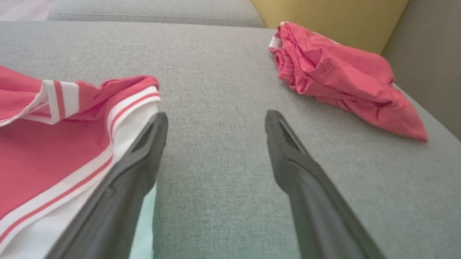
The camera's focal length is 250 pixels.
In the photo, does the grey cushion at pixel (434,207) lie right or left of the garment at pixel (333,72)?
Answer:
right
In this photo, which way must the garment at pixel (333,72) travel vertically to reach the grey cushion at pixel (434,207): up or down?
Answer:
down
